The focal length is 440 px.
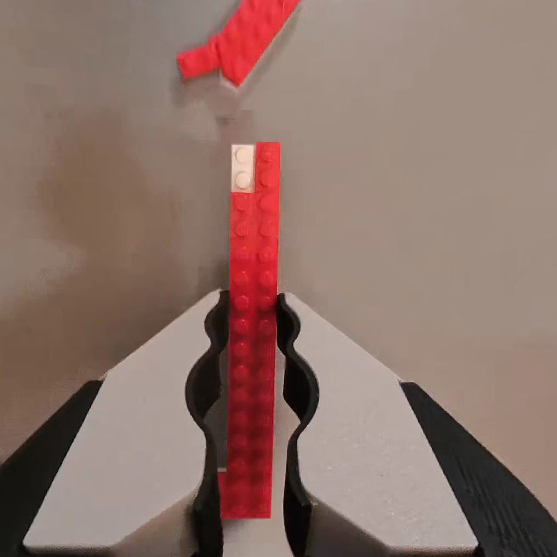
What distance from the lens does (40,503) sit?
6.3 cm

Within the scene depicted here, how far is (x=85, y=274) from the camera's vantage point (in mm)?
164

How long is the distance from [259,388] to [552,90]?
0.19 metres

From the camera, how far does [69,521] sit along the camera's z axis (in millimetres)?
61

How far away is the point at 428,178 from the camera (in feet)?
0.65

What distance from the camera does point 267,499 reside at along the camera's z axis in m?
0.14

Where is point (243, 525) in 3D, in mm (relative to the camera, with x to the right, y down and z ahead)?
(-14, 99, 162)

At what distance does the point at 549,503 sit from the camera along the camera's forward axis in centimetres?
19.0

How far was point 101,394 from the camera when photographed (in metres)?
0.09

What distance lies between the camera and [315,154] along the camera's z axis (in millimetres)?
189

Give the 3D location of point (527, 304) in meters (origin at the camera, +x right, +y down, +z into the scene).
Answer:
(0.107, 0.014, 0.200)

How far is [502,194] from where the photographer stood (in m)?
0.20

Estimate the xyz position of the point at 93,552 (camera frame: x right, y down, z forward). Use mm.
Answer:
(-27, 40, 57)
